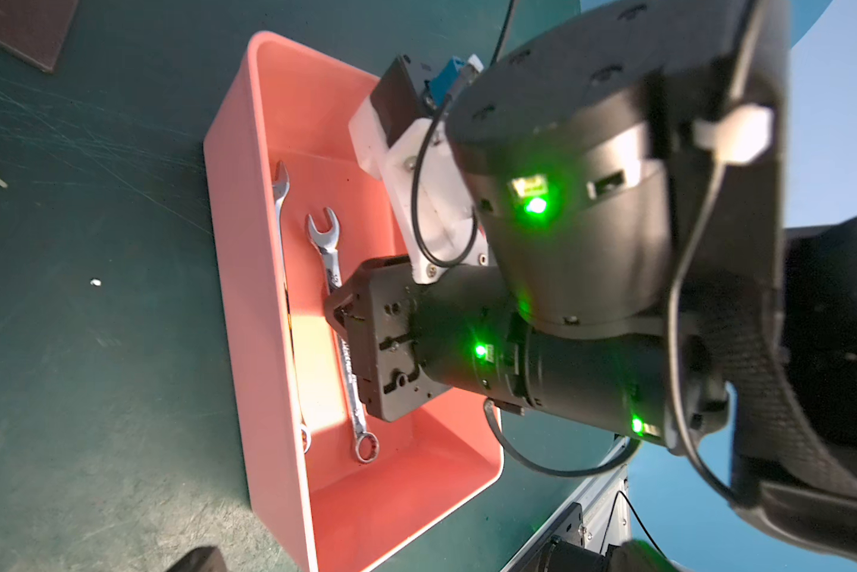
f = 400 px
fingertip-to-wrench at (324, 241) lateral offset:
6.7 centimeters to the left.
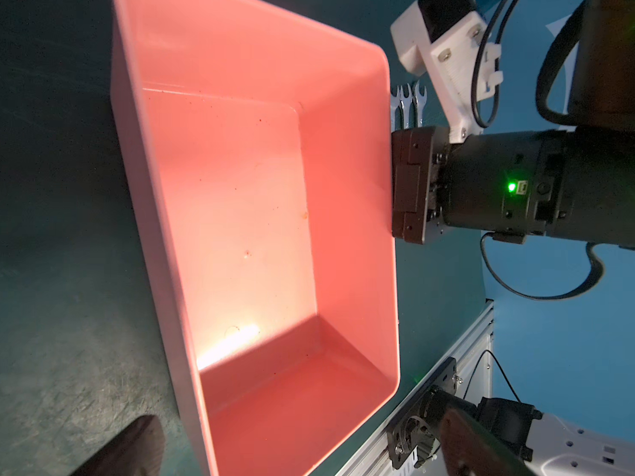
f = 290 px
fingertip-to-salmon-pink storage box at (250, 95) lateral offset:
3.9 centimeters to the left.
